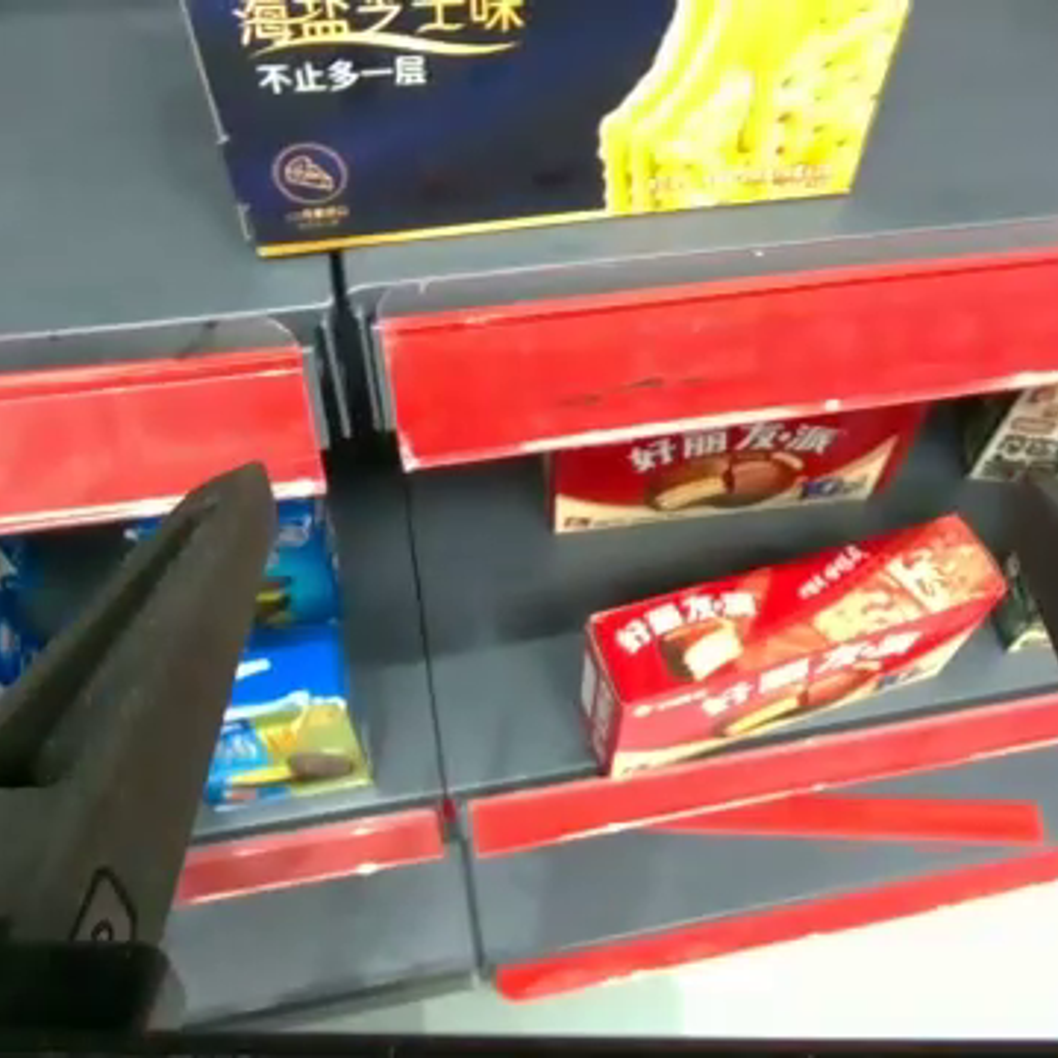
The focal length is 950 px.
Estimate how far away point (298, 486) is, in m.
0.252
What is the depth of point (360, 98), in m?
0.211
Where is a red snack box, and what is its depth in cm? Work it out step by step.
Pixel: (756, 648)
Edge pixels: (584, 701), (1003, 585)
Span in the image = √((1003 - 584)² + (701 - 585)²) = 435 px
Physical span ≈ 24.8 cm
Depth = focal length × physical span / span in the image = 950 × 24.8 / 435 = 54.2 cm
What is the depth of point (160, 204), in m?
0.269
